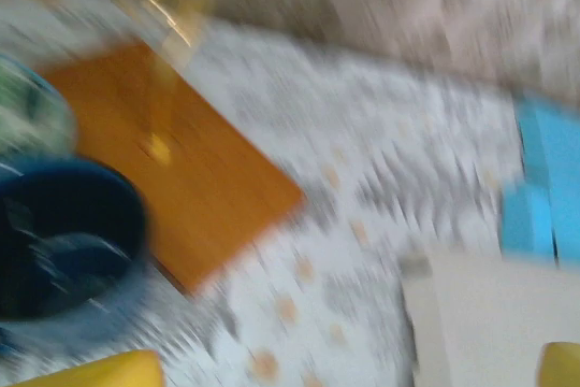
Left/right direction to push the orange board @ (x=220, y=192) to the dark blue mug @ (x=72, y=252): left.
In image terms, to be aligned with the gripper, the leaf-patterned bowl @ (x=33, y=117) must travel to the right.
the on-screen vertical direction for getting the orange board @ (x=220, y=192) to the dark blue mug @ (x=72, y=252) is down
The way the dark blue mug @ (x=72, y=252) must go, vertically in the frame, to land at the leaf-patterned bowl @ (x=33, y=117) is up.
